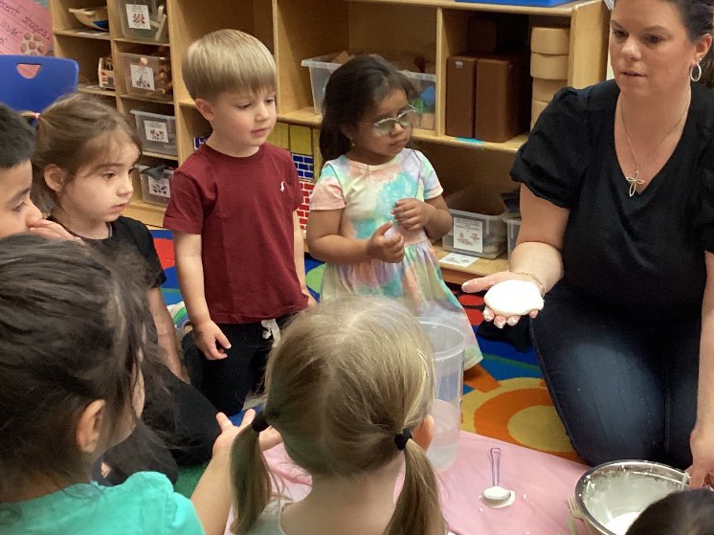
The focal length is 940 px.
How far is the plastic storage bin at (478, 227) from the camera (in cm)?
285.2
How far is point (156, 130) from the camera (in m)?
3.334
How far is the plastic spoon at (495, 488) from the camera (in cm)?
173.3
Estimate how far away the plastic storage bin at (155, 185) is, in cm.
340.2
